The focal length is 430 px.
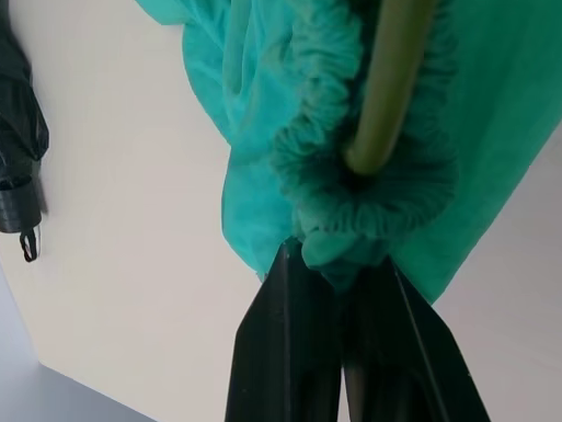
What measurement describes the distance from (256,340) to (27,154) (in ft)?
1.256

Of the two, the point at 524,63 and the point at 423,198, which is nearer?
the point at 423,198

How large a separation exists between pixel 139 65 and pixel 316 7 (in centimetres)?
25.2

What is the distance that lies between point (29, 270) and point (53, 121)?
0.214 m

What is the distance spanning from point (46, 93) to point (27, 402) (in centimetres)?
44.4

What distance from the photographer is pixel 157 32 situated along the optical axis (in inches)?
10.45

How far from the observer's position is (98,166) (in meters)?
0.350

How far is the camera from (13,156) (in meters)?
0.360

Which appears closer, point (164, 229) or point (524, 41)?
point (524, 41)

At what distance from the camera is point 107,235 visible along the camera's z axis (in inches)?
14.93

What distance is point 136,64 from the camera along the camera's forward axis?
28.6cm

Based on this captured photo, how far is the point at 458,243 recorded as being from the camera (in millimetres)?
106

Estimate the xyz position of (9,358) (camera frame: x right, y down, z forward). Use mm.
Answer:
(-348, 189, 541)

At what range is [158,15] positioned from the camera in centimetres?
23.8

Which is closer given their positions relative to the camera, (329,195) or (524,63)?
(329,195)

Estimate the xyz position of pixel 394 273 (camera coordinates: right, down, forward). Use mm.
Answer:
(18, 10, 70)

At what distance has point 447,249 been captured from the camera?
10.6 cm

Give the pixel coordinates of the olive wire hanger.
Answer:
(399, 44)
